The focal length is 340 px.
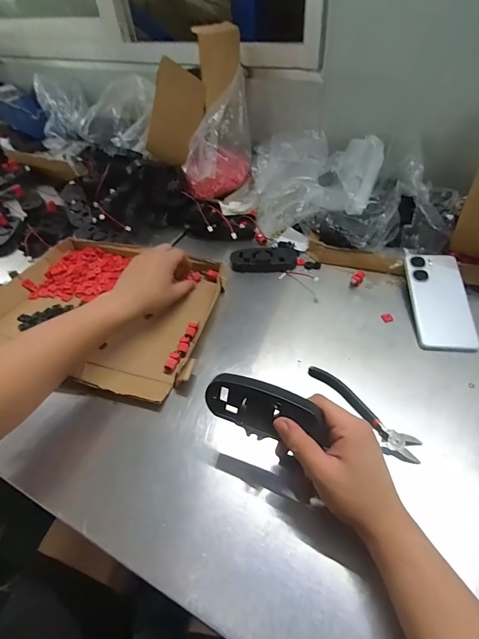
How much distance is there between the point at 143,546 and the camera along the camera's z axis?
0.324 metres

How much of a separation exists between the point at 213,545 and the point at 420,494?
214mm

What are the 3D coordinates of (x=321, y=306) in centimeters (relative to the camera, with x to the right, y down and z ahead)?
(13.2, -2.2, 55.1)

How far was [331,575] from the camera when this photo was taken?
0.988 ft

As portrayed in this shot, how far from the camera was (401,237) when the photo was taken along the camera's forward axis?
54.8 cm

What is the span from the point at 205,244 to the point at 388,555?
22.24 inches

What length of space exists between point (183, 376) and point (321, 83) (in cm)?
64.8

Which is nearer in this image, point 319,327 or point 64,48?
point 319,327

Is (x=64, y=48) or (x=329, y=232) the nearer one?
(x=329, y=232)

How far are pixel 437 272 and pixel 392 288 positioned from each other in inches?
2.59

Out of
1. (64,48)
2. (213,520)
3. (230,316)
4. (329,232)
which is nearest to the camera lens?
(213,520)

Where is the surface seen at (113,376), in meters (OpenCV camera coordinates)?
(-0.175, 0.079, 0.472)

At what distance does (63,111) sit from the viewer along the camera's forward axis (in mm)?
899

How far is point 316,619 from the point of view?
0.927 feet

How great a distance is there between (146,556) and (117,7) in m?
1.087

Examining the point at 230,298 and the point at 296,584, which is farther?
the point at 230,298

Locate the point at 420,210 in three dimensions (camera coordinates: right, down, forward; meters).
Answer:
(0.289, -0.174, 0.547)

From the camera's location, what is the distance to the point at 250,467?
14.69 inches

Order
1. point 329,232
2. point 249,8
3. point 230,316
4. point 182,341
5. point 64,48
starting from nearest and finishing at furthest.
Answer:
point 182,341, point 230,316, point 329,232, point 249,8, point 64,48

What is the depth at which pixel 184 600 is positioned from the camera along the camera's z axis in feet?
0.965

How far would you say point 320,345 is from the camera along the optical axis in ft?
1.582

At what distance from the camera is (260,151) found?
0.766 meters

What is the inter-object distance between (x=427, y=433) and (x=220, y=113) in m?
0.613
